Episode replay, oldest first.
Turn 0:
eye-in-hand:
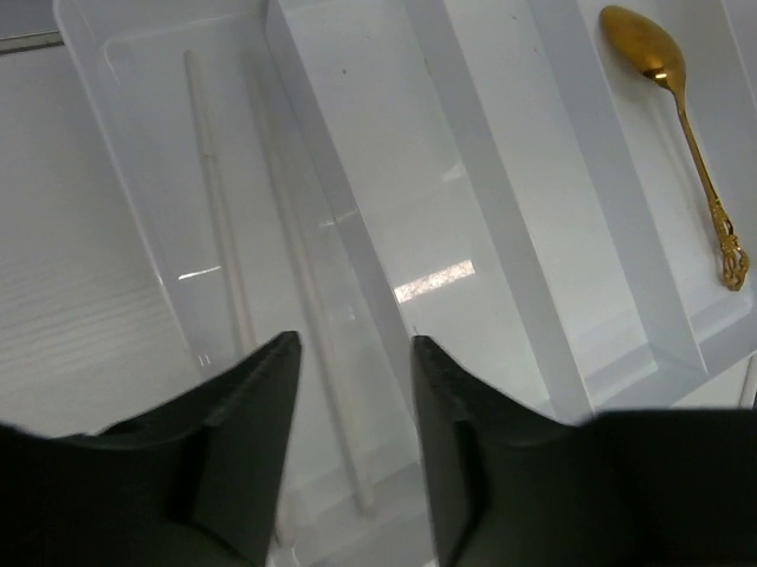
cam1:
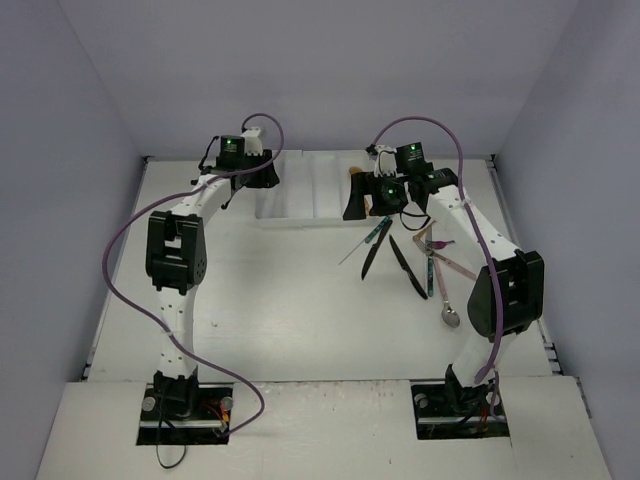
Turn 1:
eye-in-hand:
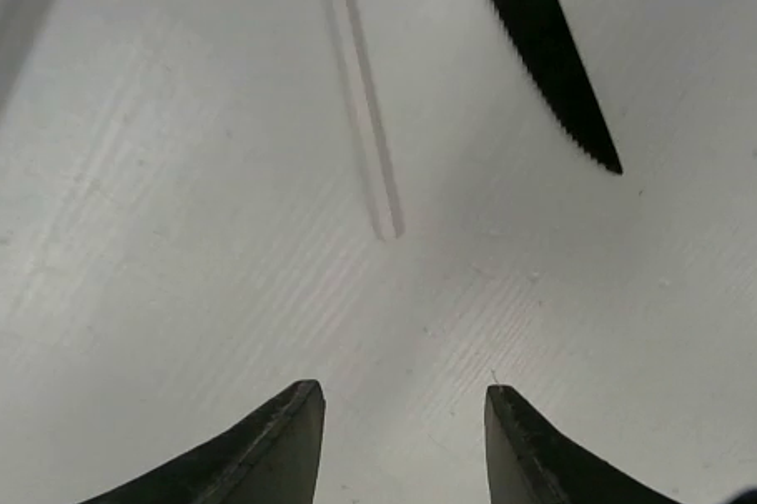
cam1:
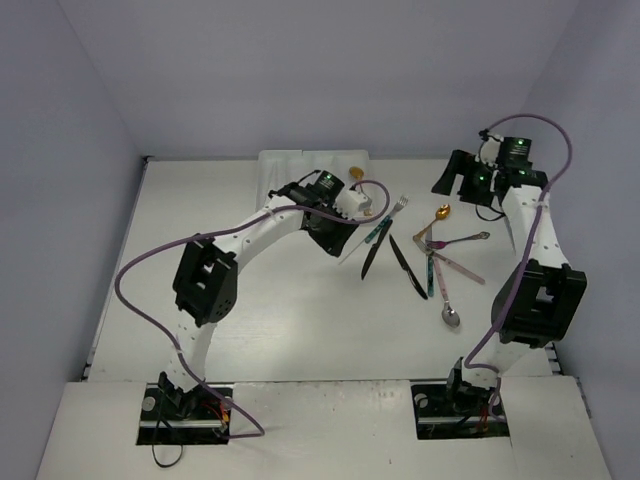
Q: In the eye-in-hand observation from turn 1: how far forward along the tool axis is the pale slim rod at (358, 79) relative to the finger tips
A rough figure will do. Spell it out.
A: Ten centimetres.
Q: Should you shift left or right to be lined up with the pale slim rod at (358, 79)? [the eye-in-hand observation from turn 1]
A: Left.
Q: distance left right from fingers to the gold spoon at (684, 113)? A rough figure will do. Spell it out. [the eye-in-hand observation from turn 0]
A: Right: twenty centimetres.
